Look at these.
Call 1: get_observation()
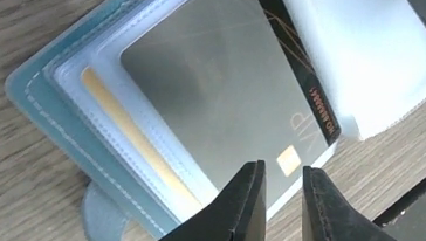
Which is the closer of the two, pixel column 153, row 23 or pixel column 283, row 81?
pixel column 153, row 23

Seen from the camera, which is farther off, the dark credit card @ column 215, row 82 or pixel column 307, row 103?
pixel column 307, row 103

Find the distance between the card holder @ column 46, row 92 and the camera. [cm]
approximately 14 cm

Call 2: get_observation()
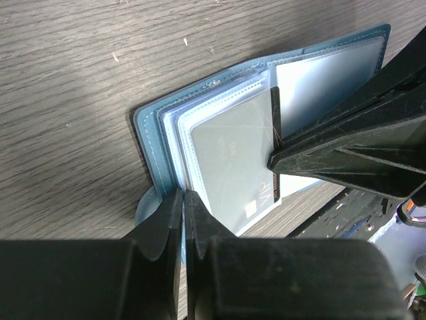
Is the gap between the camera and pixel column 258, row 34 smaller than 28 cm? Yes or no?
yes

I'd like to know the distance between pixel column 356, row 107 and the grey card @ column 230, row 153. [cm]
approximately 7 cm

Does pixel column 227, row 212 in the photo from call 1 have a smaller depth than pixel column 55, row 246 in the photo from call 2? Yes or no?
no

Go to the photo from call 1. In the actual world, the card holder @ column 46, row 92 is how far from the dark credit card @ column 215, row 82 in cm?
approximately 5 cm

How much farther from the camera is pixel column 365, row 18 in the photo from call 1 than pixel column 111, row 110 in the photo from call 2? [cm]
6 cm

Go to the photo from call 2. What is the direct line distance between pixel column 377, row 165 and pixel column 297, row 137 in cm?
approximately 5 cm

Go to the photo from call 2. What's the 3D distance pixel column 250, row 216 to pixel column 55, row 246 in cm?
approximately 16 cm

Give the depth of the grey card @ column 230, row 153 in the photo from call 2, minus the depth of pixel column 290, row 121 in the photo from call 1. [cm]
-3 cm

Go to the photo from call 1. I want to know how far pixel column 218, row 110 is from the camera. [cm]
approximately 16 cm

